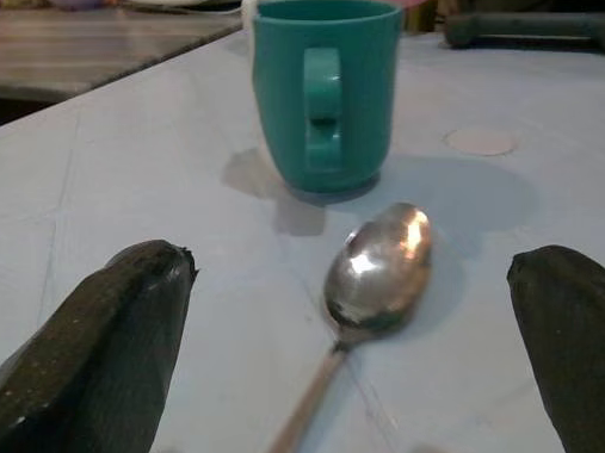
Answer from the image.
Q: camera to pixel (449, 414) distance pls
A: Roughly 150 millimetres.
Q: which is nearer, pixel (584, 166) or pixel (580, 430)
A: Going with pixel (580, 430).
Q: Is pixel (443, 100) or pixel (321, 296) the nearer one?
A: Looks like pixel (321, 296).
